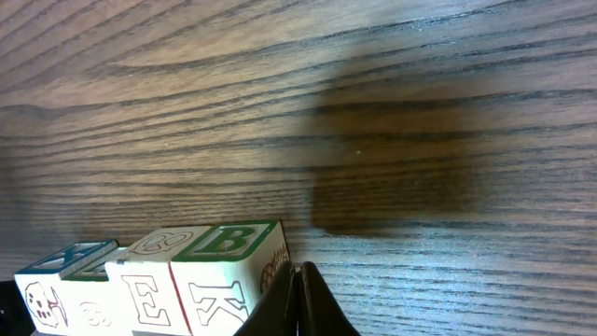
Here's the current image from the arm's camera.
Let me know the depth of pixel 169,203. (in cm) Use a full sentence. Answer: From where the picture was taken, pixel 169,203 is about 13.2 cm away.
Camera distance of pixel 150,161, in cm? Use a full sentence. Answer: The distance from the camera to pixel 150,161 is 12.9 cm.
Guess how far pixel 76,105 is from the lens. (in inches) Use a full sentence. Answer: Pixel 76,105 lies at roughly 5.3 in from the camera.
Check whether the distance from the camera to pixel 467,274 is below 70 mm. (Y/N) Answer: N.
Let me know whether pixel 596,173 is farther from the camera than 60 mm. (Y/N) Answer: Y.
